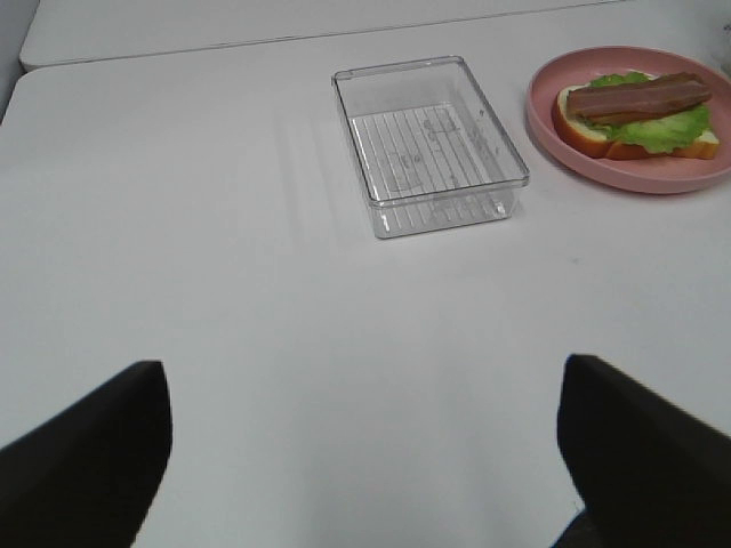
(1) For the log: distance between the bread slice near (x=589, y=142) and the bacon strip near (x=623, y=103), in centimetres? A rough figure will do. Say it as you would aloud.
Solution: five centimetres
(2) How big is the bacon strip along its longest side, in centimetres? A rough figure will do. Say it as you would aloud.
Solution: thirteen centimetres
(3) At what distance from the camera does the bacon strip appear, in centimetres? A rough figure will do. Say it as you would aloud.
Solution: fifty-two centimetres
